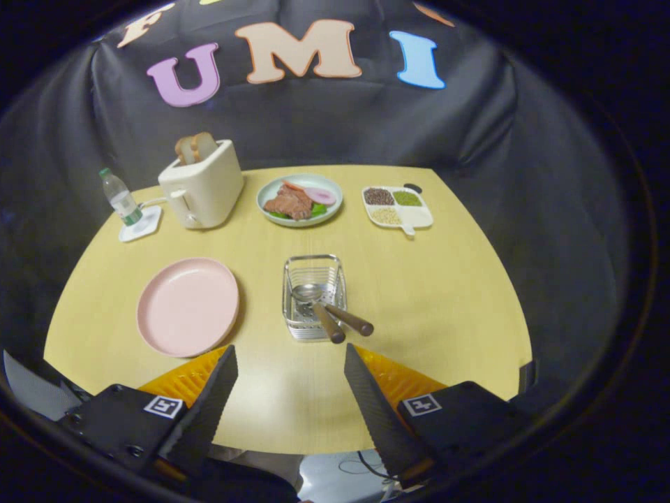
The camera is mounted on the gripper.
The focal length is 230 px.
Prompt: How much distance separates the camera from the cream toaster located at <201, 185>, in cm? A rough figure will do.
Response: About 39 centimeters from the camera.

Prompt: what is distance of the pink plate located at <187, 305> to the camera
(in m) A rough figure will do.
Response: Estimated at 0.34 meters.

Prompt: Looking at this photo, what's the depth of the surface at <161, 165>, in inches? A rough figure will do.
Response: Somewhere near 27 inches.

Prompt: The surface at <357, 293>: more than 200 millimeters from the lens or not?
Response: yep

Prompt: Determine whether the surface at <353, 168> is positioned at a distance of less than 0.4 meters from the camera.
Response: nope

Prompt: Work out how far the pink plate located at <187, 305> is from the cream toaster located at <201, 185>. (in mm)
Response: Roughly 276 millimeters.

